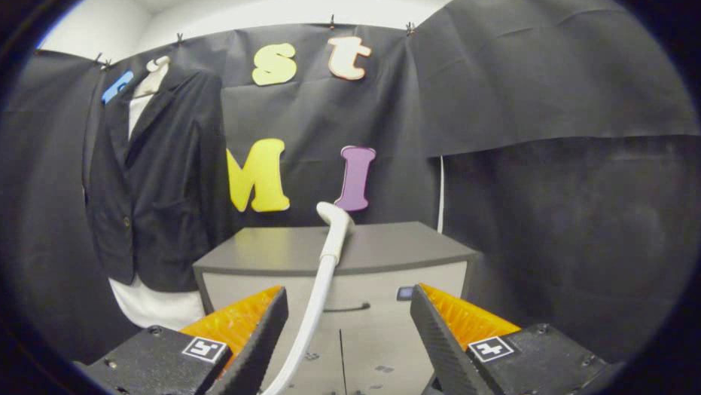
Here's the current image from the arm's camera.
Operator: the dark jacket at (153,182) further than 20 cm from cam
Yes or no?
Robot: Yes.
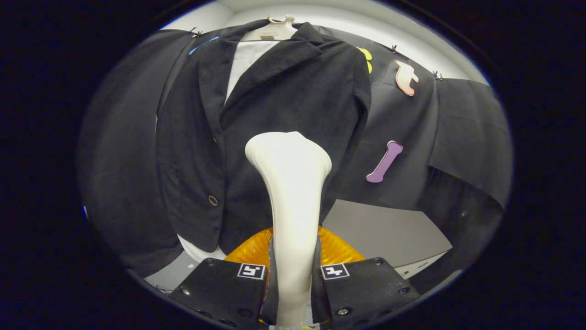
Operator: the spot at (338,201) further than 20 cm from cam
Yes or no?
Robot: Yes.
